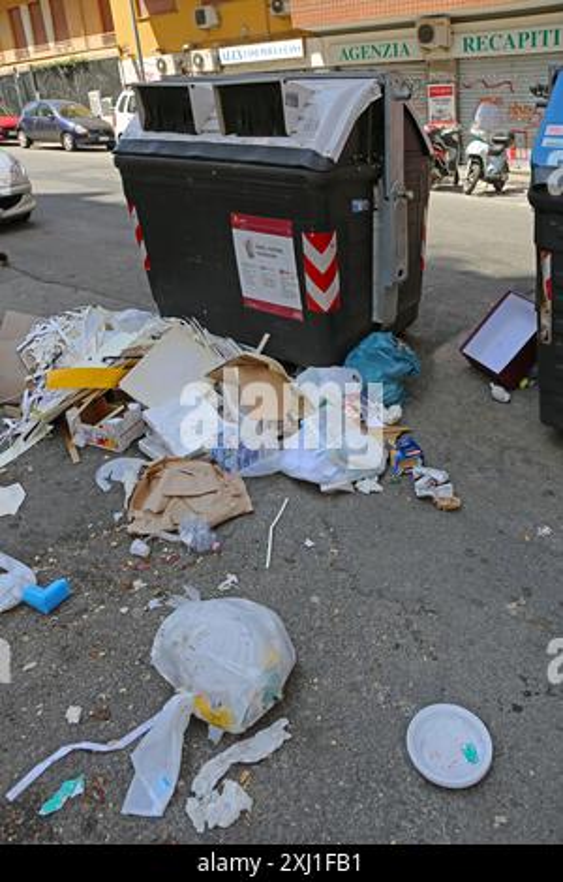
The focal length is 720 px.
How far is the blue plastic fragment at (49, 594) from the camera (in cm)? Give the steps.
Opposite edges: (22, 601), (71, 590)
True size ≈ 21.2 cm
Size in pixels = √((71 − 22)² + (601 − 590)²) = 50 px
Depth = focal length × true size ÷ size in pixels = 720 × 21.2 ÷ 50 = 305.3 cm
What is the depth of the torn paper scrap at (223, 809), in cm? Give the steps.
Opposite edges: (190, 821), (248, 793)
True size ≈ 19.0 cm
Size in pixels = √((248 − 190)² + (821 − 793)²) = 64 px
Depth = focal length × true size ÷ size in pixels = 720 × 19.0 ÷ 64 = 213.8 cm
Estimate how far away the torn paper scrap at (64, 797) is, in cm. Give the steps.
Opposite edges: (38, 812), (85, 779)
True size ≈ 17.5 cm
Size in pixels = √((85 − 38)² + (812 − 779)²) = 57 px
Depth = focal length × true size ÷ size in pixels = 720 × 17.5 ÷ 57 = 221.1 cm
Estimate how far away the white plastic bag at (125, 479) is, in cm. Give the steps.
Opposite edges: (147, 462), (124, 506)
True size ≈ 27.2 cm
Size in pixels = √((147 − 124)² + (506 − 462)²) = 50 px
Depth = focal length × true size ÷ size in pixels = 720 × 27.2 ÷ 50 = 391.7 cm
